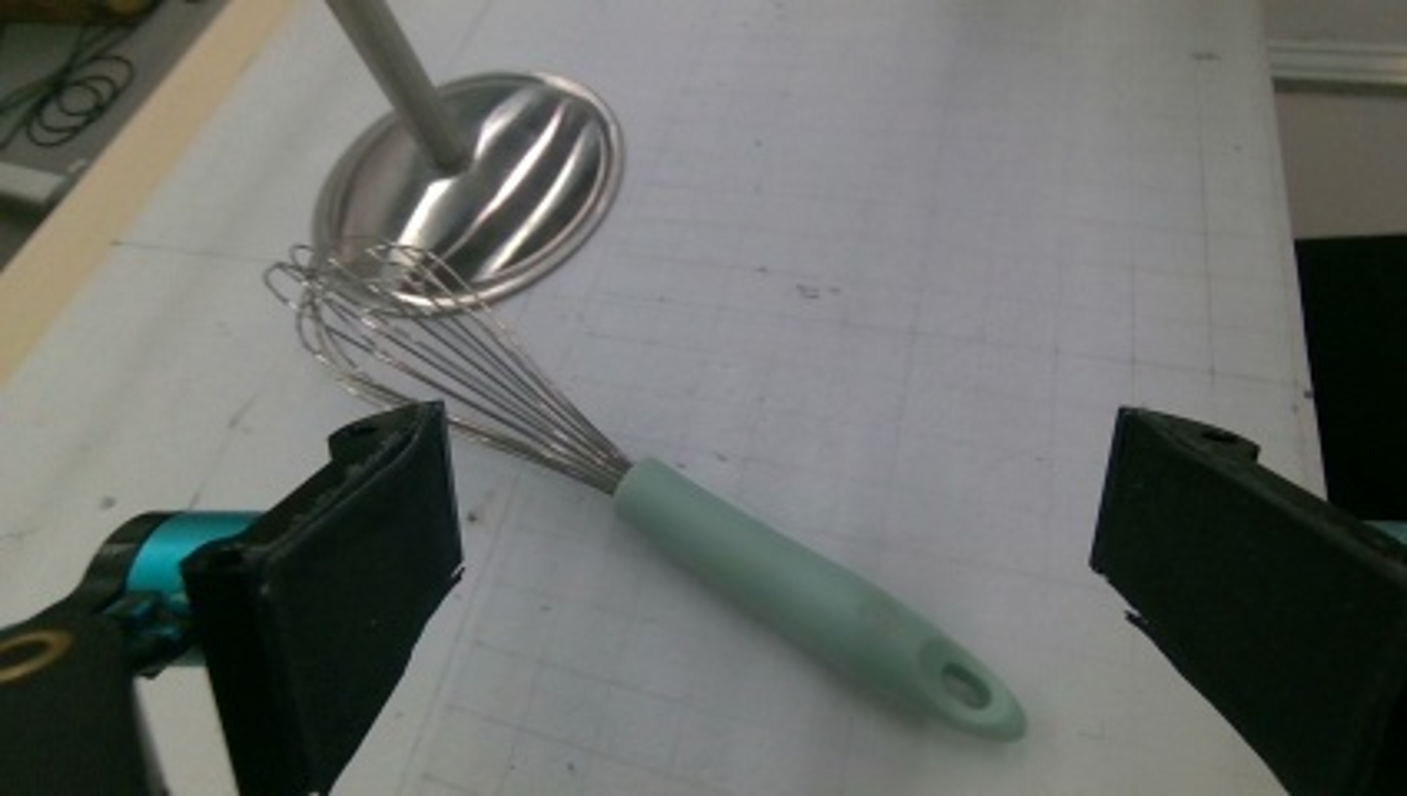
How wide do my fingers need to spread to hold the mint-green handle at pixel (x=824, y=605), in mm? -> Probably around 25 mm.
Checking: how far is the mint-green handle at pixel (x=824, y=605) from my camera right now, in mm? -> Roughly 197 mm from the viewpoint.
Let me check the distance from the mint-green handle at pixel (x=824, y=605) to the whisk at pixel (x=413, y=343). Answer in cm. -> I'd say 19.5 cm.
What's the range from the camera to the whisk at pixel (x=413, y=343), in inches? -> About 11.5 in from the camera.
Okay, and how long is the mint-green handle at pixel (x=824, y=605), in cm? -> 12.6 cm end to end.
